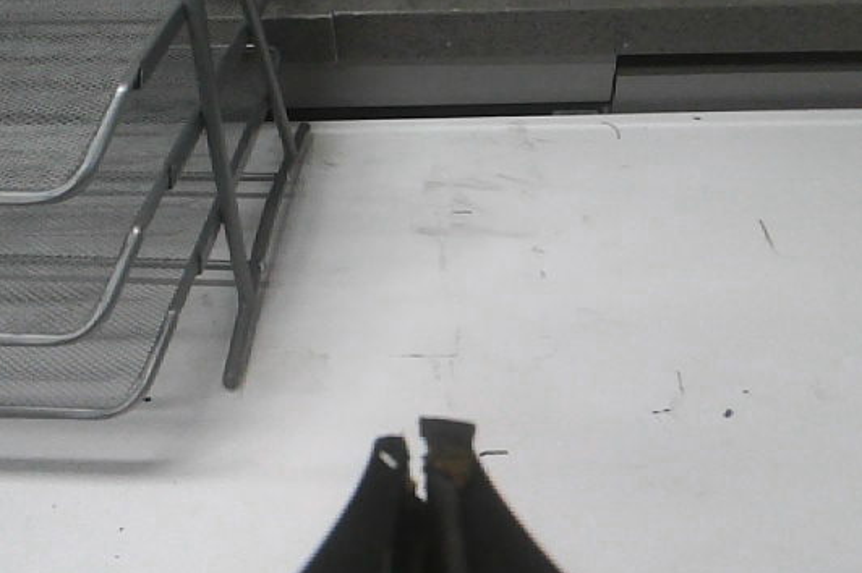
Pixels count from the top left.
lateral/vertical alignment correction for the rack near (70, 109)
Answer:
0.169 meters to the left, 0.010 meters up
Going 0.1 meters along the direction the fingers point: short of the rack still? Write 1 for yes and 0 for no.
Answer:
1
